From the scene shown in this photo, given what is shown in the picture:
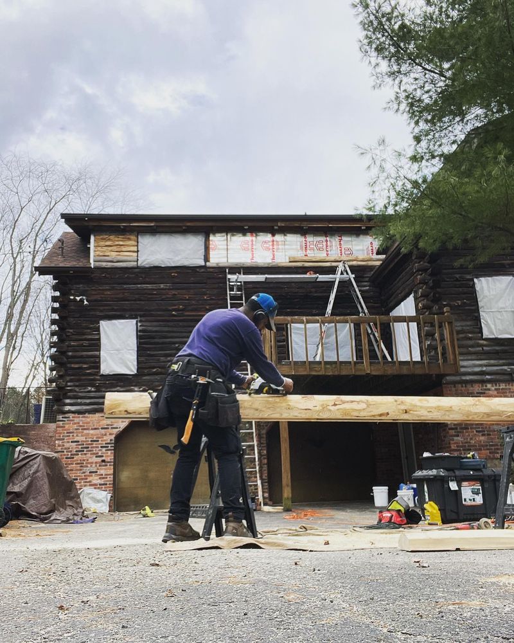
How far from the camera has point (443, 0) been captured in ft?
31.2

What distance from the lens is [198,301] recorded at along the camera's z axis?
53.7 ft

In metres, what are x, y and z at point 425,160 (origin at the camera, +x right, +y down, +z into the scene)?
(2.78, -2.66, 9.80)

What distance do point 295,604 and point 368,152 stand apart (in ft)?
28.1

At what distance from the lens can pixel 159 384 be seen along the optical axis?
1564 cm

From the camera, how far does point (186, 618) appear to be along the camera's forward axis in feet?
6.95

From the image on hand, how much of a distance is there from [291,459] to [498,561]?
46.4ft

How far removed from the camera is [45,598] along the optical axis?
2.52m

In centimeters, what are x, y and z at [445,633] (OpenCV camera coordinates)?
(61, 100, 191)

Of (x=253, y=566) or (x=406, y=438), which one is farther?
(x=406, y=438)

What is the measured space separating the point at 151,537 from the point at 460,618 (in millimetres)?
4685

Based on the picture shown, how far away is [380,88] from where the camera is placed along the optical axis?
1004cm

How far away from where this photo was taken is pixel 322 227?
17.1 metres

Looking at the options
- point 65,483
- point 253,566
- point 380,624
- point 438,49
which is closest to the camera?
point 380,624

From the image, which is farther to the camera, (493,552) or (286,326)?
(286,326)

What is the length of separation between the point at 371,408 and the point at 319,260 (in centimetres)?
1149

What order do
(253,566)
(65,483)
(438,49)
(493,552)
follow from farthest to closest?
1. (65,483)
2. (438,49)
3. (493,552)
4. (253,566)

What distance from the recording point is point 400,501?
7062 mm

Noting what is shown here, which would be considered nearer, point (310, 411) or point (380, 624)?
point (380, 624)

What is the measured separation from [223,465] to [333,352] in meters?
11.4

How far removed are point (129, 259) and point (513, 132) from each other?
34.6 feet

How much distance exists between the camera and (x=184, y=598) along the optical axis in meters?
2.40

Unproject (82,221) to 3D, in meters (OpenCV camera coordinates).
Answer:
(-4.85, -2.78, 16.52)
